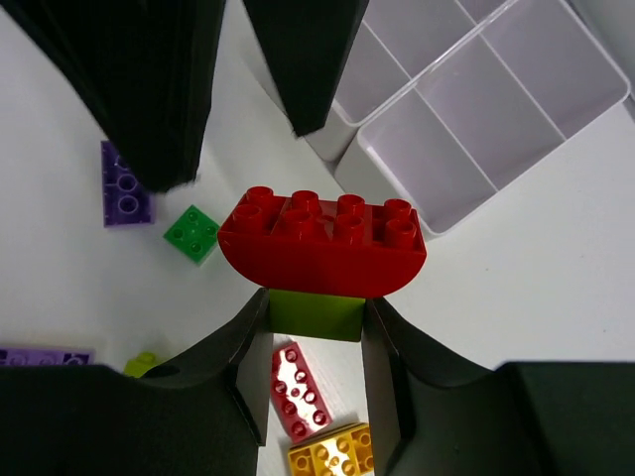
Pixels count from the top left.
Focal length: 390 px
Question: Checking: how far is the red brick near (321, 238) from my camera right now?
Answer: 11.8cm

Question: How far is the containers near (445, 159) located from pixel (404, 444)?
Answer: 23.5cm

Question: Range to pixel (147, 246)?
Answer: 28.6cm

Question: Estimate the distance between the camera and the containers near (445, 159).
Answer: 27.5cm

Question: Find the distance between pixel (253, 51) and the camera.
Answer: 33.7cm

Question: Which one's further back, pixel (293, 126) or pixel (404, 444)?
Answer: pixel (293, 126)

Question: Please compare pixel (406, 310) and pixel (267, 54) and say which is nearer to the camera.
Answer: pixel (267, 54)

